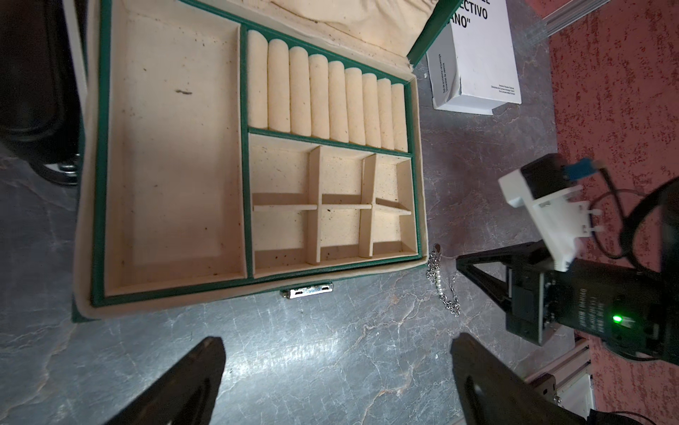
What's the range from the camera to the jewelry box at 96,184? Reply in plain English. Approximately 108 mm.
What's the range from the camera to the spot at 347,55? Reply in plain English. Approximately 190 mm.
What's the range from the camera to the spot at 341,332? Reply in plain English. Approximately 232 mm.
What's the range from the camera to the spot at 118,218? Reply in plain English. Approximately 119 mm.
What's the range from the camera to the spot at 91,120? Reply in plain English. Approximately 107 mm.
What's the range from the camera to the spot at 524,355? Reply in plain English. Approximately 400 mm.
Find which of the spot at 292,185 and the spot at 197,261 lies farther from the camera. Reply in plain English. Probably the spot at 292,185.
